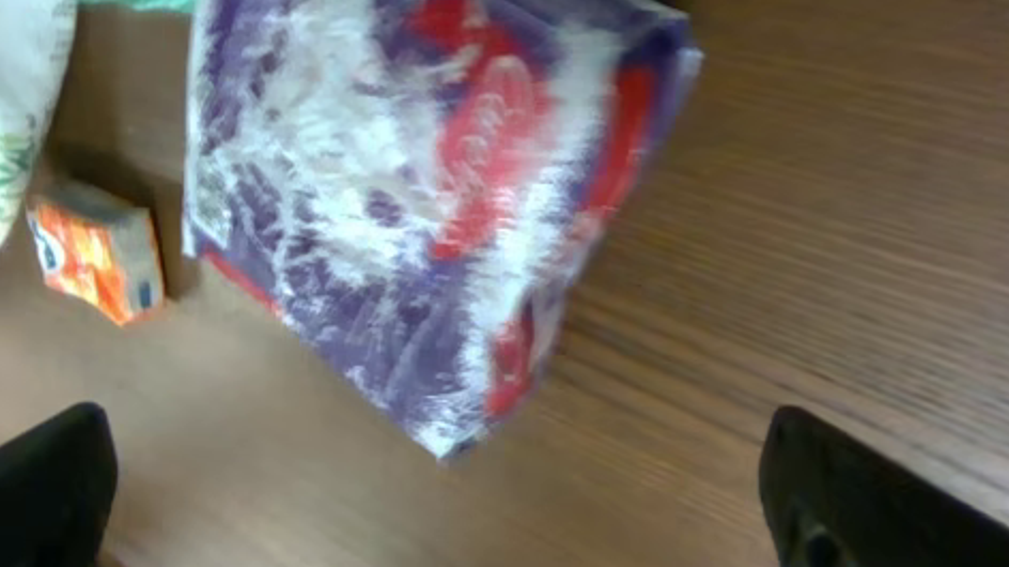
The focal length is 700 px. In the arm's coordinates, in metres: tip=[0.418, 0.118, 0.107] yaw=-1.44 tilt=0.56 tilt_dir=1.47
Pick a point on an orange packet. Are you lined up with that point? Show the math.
Orange packet: pixel (90, 232)
Where the gripper would land: (655, 208)
Offset right in the image ≈ -0.229 m
Offset up in the image ≈ -0.047 m
Image right, in the arm's axes = (cos(yaw), sin(yaw)) = (cos(-1.44), sin(-1.44)) = (0.130, -0.991)
Image up, in the arm's axes = (-sin(yaw), cos(yaw)) = (0.991, 0.130)
Move = offset right · image right + offset up · image up = -0.229 · (0.130, -0.991) + (-0.047) · (0.991, 0.130) = (-0.076, 0.221) m
Goal = tip + move = (0.418, 0.118) + (-0.076, 0.221) = (0.342, 0.339) m
Distance to move = √((-0.076)² + 0.221²) = 0.234 m
Lined up (within 0.02 m)? 0.234 ≥ 0.02, so no
